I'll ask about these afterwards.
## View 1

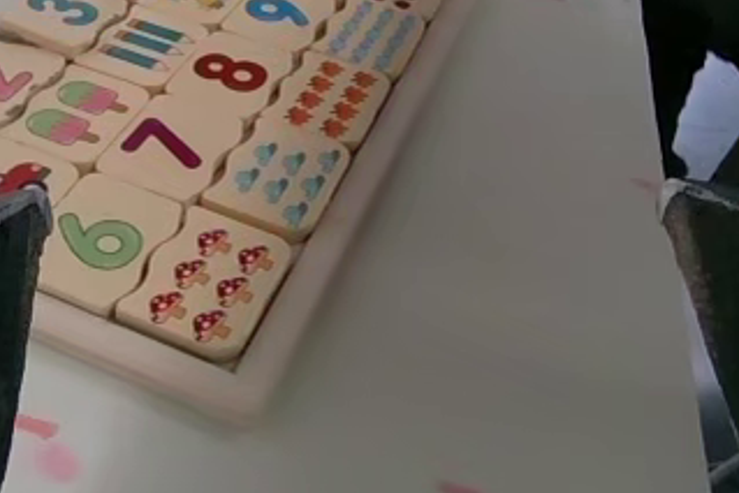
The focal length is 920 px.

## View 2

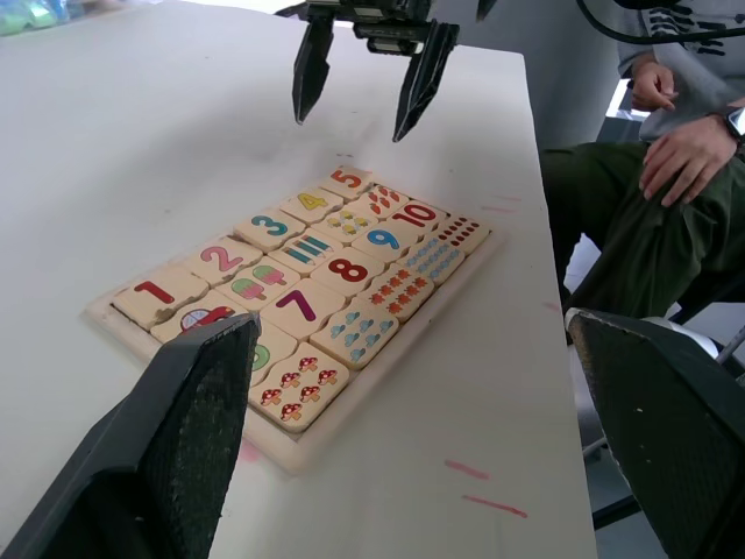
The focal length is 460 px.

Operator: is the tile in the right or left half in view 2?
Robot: left
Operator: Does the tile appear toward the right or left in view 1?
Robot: left
